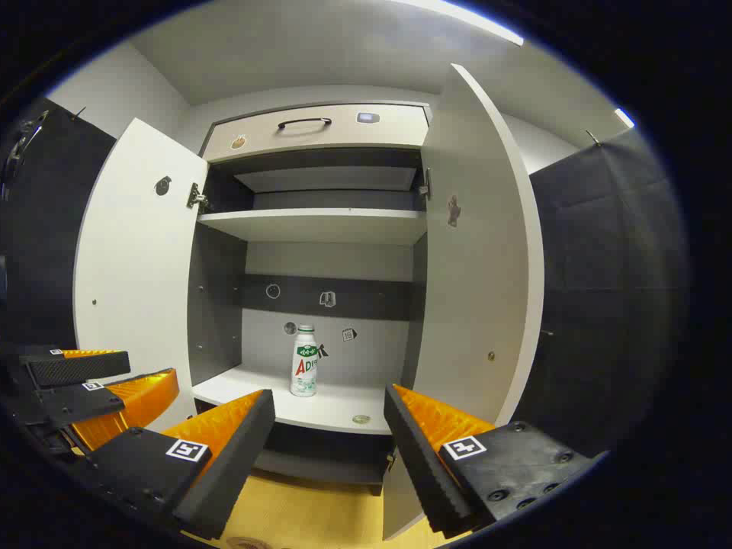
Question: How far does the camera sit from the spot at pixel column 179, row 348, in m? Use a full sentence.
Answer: The estimated depth of the spot at pixel column 179, row 348 from the camera is 0.364 m.

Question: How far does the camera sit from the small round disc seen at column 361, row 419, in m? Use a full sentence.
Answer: The estimated depth of the small round disc seen at column 361, row 419 from the camera is 0.406 m.

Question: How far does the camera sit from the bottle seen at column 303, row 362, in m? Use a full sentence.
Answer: The estimated depth of the bottle seen at column 303, row 362 from the camera is 0.483 m.

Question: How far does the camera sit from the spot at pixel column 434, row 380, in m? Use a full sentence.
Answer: The estimated depth of the spot at pixel column 434, row 380 from the camera is 0.287 m.

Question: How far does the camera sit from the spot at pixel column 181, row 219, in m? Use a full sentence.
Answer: The estimated depth of the spot at pixel column 181, row 219 from the camera is 0.362 m.

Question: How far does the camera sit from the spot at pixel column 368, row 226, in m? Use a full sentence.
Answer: The estimated depth of the spot at pixel column 368, row 226 from the camera is 0.496 m.

